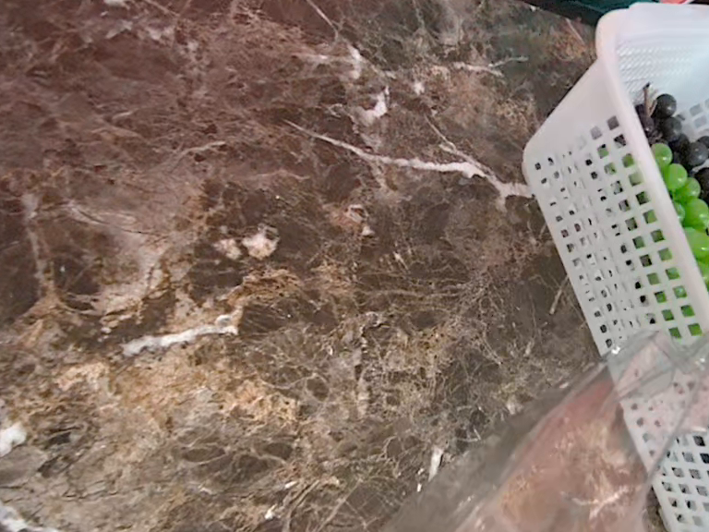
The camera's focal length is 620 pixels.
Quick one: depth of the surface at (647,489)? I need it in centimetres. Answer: 38.2 centimetres
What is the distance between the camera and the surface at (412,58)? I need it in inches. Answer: 14.8 inches
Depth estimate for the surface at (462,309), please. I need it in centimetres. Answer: 34.3 centimetres
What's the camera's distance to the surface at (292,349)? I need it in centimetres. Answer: 28.3 centimetres
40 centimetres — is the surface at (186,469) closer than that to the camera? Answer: yes
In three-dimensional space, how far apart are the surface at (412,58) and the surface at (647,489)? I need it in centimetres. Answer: 30.2 centimetres
